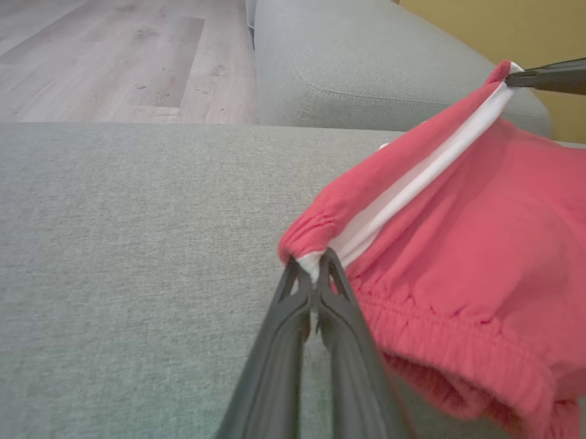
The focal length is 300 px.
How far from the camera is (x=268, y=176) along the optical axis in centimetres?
21.7

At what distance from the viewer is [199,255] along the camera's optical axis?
159mm

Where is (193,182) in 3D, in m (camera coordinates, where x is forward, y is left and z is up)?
(0.204, 0.066, 0.024)

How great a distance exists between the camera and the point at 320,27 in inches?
25.47

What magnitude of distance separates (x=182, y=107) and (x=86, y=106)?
0.938ft

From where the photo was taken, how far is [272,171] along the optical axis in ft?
0.73

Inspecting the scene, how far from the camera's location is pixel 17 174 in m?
0.20

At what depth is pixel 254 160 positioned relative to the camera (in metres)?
0.23

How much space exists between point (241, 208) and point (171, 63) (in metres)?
1.39

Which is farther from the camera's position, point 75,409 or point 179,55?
point 179,55

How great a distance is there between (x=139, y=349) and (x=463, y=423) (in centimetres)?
13.4

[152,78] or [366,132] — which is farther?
[152,78]

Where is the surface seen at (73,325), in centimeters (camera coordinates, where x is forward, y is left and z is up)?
(12.7, 9.2, -4.5)

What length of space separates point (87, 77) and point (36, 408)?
1345 millimetres

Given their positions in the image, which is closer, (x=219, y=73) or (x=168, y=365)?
(x=168, y=365)

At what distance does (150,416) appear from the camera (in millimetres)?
106

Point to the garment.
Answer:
[502,275]

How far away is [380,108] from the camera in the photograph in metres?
0.48

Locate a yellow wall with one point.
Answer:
(562, 37)
